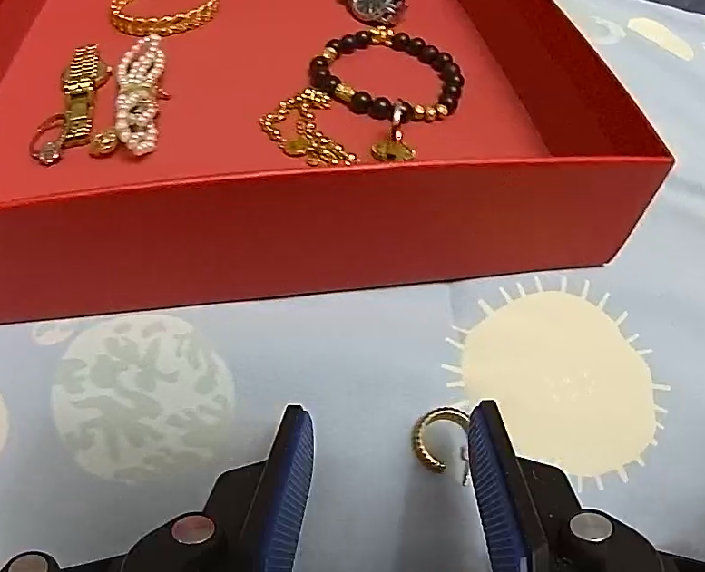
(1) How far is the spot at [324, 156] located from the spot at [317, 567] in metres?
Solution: about 0.132 metres
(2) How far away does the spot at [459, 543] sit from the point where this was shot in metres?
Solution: about 0.125 metres
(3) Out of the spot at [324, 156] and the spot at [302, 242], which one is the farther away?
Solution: the spot at [324, 156]
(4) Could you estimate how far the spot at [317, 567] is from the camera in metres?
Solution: about 0.120 metres
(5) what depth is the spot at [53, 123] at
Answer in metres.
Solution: about 0.196 metres
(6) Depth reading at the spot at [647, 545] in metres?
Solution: about 0.070 metres
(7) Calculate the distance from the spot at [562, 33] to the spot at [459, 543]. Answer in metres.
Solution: about 0.174 metres
